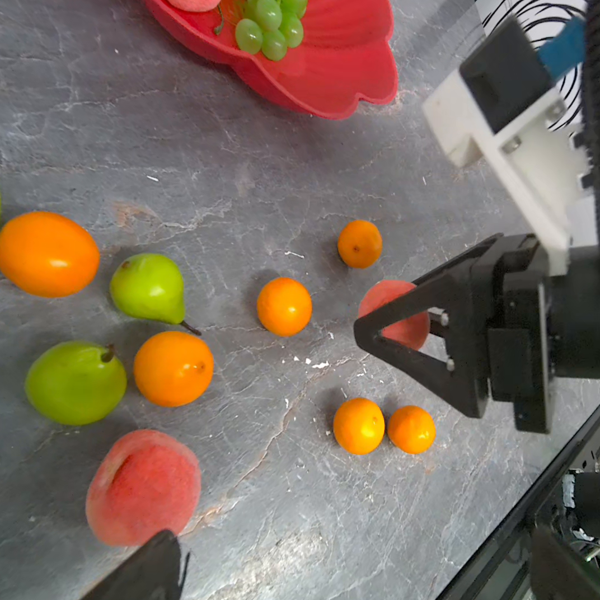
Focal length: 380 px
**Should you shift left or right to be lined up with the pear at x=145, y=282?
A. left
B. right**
A. left

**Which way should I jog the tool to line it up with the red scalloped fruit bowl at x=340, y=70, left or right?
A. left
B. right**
A. left

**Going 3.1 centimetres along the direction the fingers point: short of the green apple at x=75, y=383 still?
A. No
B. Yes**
B. Yes

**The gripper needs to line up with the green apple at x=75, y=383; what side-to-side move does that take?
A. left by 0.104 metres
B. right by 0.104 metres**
A. left by 0.104 metres

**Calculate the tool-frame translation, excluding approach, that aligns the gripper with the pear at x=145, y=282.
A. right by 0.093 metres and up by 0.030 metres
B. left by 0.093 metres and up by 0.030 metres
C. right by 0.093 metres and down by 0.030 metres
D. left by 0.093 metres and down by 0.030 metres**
B. left by 0.093 metres and up by 0.030 metres

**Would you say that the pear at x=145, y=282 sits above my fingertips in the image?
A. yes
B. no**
A. yes

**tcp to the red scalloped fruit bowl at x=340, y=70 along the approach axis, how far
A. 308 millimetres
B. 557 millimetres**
A. 308 millimetres

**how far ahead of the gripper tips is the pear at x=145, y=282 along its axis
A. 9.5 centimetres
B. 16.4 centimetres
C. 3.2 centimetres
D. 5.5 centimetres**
A. 9.5 centimetres

